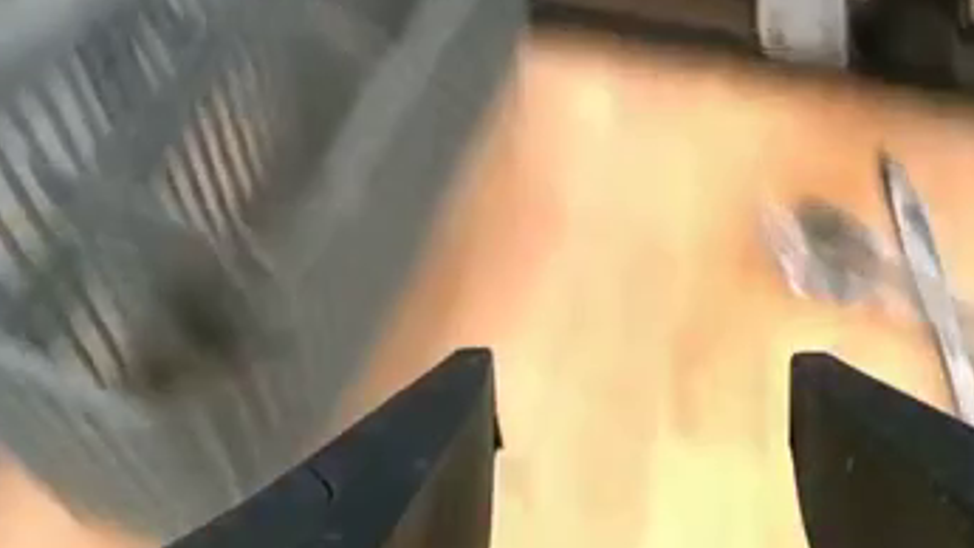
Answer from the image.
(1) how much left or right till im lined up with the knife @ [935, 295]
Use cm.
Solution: right: 16.0
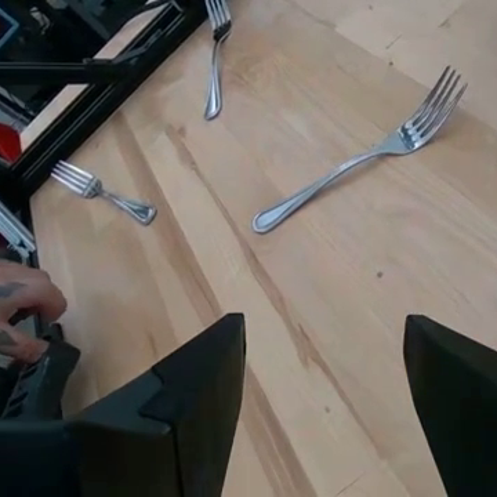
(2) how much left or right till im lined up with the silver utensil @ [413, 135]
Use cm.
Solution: right: 8.2
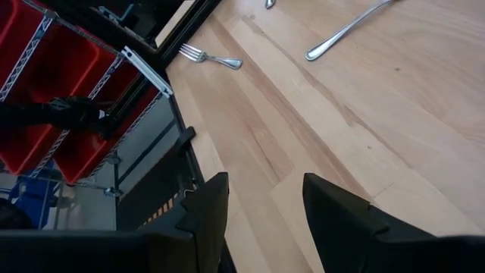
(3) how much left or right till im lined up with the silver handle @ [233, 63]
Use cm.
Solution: left: 3.1
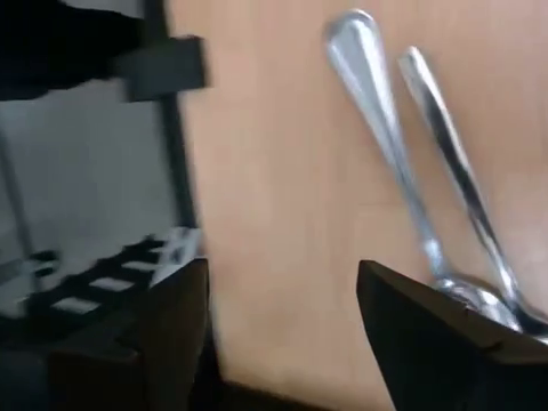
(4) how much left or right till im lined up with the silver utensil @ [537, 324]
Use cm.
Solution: right: 10.5
